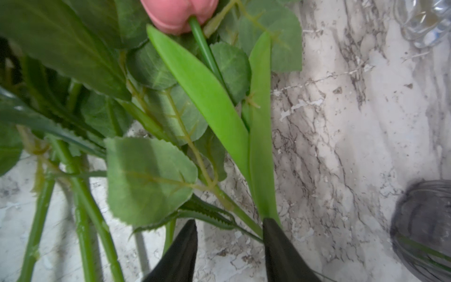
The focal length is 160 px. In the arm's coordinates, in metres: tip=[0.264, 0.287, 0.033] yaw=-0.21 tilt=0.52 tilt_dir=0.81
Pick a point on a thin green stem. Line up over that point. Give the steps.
Thin green stem: pixel (196, 28)
Spot straight below the gripper: (218, 211)
Offset right in the image ≈ -0.019 m
Offset up in the image ≈ 0.104 m
Image right, in the arm's axes = (cos(yaw), sin(yaw)) = (cos(-0.21), sin(-0.21)) = (0.978, -0.208)
Image up, in the arm's axes = (-sin(yaw), cos(yaw)) = (0.208, 0.978)
Move = offset right * image right + offset up * image up = -0.019 * (0.978, -0.208) + 0.104 * (0.208, 0.978) = (0.003, 0.106) m
Goal = tip + move = (0.264, 0.287) + (0.003, 0.106) = (0.267, 0.393) m
Distance to move = sqrt(0.003^2 + 0.106^2) = 0.106 m
Lined up before moving (within 0.02 m)? 0.106 >= 0.02, so no
